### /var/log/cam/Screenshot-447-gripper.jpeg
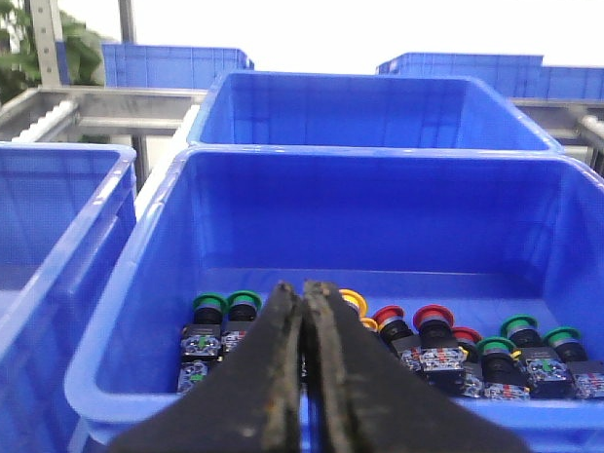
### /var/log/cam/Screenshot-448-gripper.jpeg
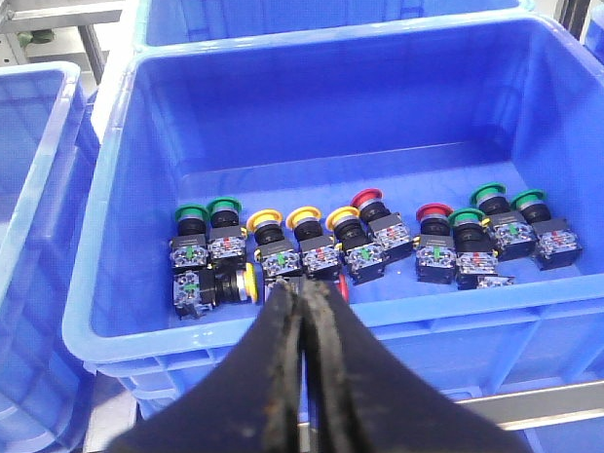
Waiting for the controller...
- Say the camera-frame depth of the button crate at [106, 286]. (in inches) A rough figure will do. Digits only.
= 12
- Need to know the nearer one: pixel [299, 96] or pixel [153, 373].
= pixel [153, 373]
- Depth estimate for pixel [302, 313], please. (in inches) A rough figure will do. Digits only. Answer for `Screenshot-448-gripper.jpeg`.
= 4
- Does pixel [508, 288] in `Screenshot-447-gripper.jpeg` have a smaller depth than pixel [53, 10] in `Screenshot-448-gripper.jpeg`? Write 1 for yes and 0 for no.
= 1
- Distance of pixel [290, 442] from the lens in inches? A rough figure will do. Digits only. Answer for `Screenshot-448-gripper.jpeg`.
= 3
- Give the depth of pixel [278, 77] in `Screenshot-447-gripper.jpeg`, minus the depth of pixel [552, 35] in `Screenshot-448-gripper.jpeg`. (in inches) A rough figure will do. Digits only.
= 13
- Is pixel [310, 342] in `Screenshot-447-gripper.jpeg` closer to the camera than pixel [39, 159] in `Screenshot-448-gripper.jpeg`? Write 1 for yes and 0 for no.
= 1
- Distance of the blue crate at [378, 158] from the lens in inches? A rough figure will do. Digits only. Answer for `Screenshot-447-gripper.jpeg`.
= 20
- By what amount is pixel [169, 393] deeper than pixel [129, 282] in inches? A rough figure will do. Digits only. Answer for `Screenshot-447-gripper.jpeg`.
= 4
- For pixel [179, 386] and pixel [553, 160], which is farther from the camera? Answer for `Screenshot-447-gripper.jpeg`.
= pixel [553, 160]
